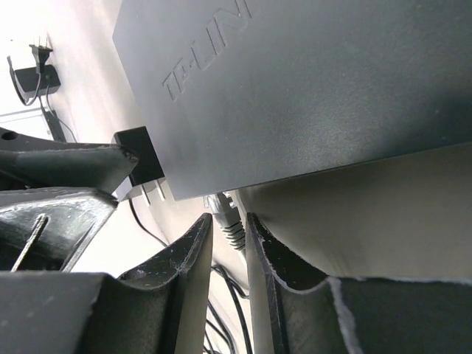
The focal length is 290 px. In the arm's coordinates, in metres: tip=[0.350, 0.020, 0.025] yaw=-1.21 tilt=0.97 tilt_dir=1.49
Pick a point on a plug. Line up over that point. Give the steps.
Plug: pixel (221, 207)
Where the gripper would land: (228, 218)
Offset right in the picture ≈ -0.002 m
Offset up in the picture ≈ 0.007 m
Picture right, in the arm's axes = (cos(yaw), sin(yaw)) = (cos(-1.21), sin(-1.21)) = (0.353, -0.936)
Picture up, in the arm's axes = (-sin(yaw), cos(yaw)) = (0.936, 0.353)
Move = offset right × picture right + offset up × picture up = -0.002 × (0.353, -0.936) + 0.007 × (0.936, 0.353) = (0.006, 0.004) m
New position = tip + move = (0.350, 0.020) + (0.006, 0.004) = (0.356, 0.024) m
Distance to move = √(0.006² + 0.004²) = 0.007 m
Already lined up (within 0.02 m)? 0.007 < 0.02, so yes
